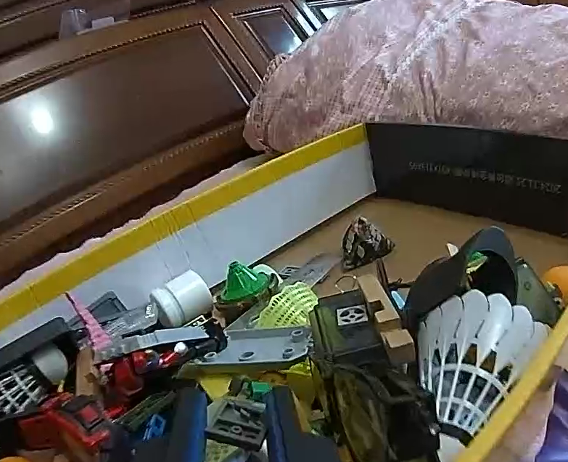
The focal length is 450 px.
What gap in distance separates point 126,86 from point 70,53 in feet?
0.428

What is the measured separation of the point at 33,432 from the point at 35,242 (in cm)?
53.0

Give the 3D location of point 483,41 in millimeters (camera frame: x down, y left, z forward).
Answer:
(-282, -295, 565)

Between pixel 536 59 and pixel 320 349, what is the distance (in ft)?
1.547

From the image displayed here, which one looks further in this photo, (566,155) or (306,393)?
(566,155)

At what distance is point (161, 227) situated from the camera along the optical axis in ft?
1.251

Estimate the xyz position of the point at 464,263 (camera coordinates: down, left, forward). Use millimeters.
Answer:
(13, -81, 188)

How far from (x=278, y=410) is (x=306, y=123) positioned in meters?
0.586

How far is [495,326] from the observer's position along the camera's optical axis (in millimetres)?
160

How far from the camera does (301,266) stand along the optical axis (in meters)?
0.409

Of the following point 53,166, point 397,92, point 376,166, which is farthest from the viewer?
point 53,166

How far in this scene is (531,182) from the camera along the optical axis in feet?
1.194

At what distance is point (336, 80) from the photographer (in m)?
0.633

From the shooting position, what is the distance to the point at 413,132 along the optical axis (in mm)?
455

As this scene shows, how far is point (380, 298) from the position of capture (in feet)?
0.729

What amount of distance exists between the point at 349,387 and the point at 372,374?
15 mm

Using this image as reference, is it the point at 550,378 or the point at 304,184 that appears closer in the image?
the point at 550,378

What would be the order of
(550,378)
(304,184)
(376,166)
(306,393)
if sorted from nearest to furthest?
(550,378), (306,393), (304,184), (376,166)

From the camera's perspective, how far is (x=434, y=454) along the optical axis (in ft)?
0.374

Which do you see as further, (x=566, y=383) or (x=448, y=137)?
(x=448, y=137)

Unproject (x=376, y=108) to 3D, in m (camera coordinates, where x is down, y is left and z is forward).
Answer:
(-0.166, -0.127, 0.580)

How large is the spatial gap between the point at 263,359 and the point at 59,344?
0.382 feet

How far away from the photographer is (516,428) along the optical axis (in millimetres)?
128
